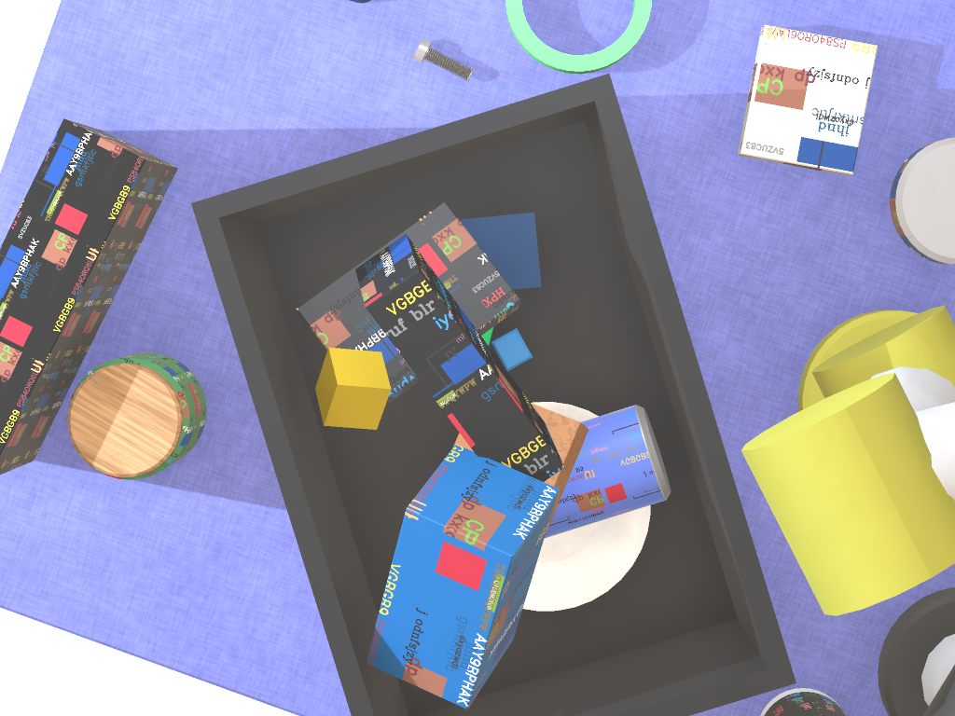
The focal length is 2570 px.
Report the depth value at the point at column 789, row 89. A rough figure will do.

~1.7 m.

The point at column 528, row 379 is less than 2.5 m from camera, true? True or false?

True.

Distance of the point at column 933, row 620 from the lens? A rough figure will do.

~1.7 m.

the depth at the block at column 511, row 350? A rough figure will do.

~1.7 m.

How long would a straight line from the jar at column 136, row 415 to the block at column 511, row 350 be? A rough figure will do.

~0.3 m.

